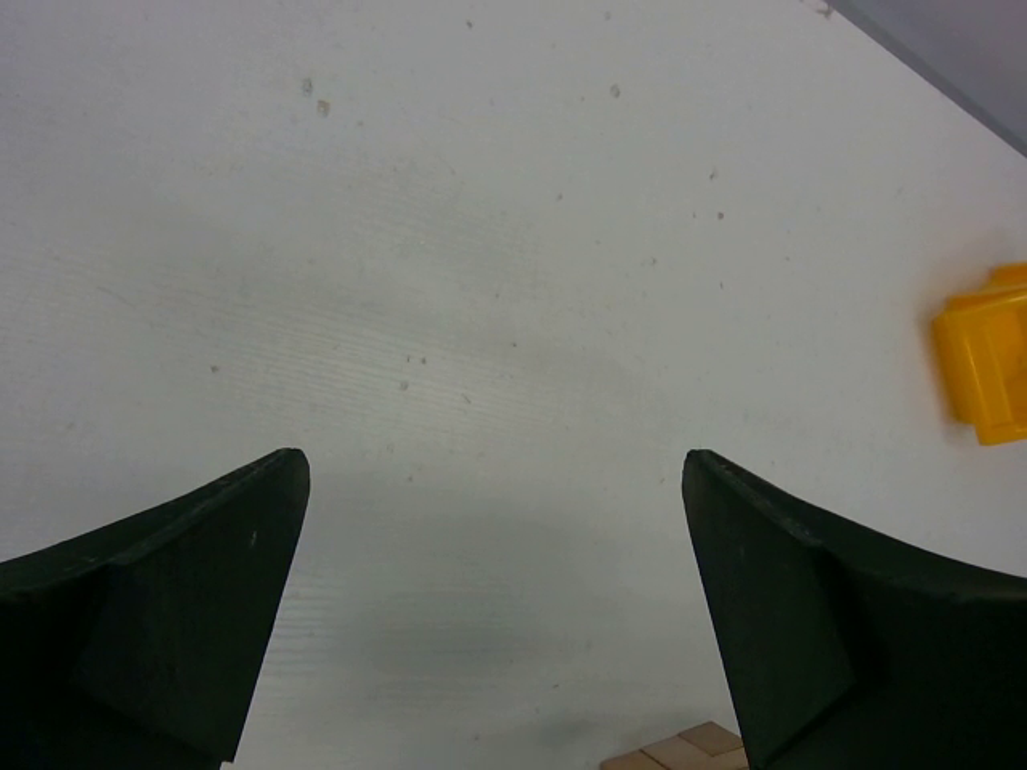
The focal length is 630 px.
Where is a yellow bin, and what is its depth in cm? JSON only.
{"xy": [987, 353], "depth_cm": 51.2}
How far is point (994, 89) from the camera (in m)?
0.600
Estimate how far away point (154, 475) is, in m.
0.255
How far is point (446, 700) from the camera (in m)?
0.311
